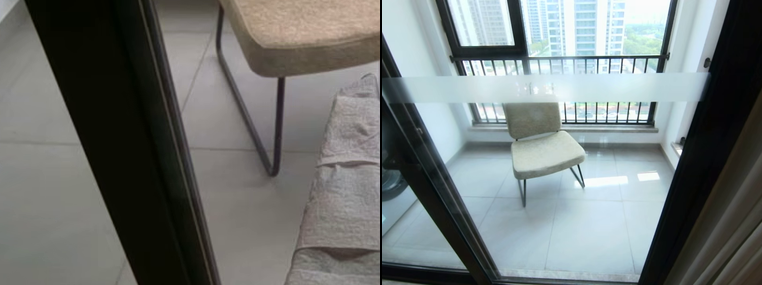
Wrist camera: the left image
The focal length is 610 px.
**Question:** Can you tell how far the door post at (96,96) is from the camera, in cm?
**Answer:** 67.1 cm

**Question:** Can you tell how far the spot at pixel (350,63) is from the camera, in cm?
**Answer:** 133.1 cm

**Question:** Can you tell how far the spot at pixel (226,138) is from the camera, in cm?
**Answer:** 172.0 cm

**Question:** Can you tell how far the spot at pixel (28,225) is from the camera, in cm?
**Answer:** 162.0 cm

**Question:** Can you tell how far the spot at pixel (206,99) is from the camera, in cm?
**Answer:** 185.7 cm

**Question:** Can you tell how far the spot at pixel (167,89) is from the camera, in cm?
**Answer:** 69.6 cm

